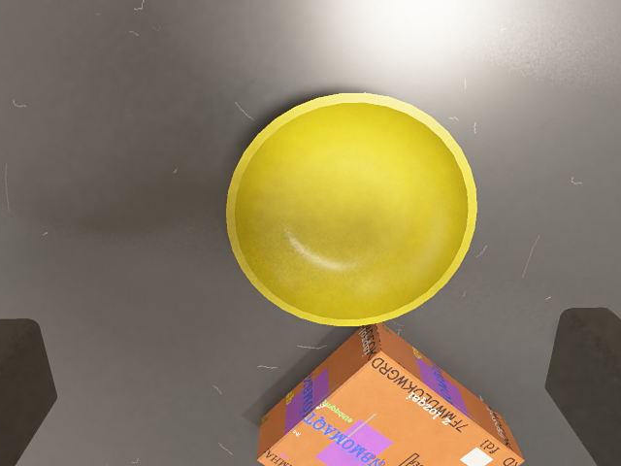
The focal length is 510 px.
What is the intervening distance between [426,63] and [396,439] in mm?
149

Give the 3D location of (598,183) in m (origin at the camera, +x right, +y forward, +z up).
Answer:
(0.110, 0.196, 0.019)

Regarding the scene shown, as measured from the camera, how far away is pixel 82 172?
0.635ft

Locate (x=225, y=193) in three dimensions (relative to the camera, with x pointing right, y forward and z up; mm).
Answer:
(-33, 197, 15)

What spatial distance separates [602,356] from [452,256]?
10.3 cm

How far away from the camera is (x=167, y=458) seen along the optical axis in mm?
252

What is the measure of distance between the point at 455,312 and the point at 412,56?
107mm

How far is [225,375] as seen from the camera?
9.12 inches

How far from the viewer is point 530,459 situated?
0.828ft

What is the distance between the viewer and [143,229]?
20.3cm

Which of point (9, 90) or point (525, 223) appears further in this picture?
point (525, 223)

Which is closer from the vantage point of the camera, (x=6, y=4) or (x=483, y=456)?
(x=6, y=4)

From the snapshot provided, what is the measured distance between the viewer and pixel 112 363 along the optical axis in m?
0.23

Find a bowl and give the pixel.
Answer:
[351,209]

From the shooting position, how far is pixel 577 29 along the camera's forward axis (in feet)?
0.57

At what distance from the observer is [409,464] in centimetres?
21.8

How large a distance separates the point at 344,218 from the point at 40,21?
0.416 feet

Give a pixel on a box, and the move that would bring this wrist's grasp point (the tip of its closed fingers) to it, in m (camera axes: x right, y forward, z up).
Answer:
(383, 413), offset (0.031, 0.108, -0.049)

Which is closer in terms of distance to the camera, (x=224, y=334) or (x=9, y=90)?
(x=9, y=90)
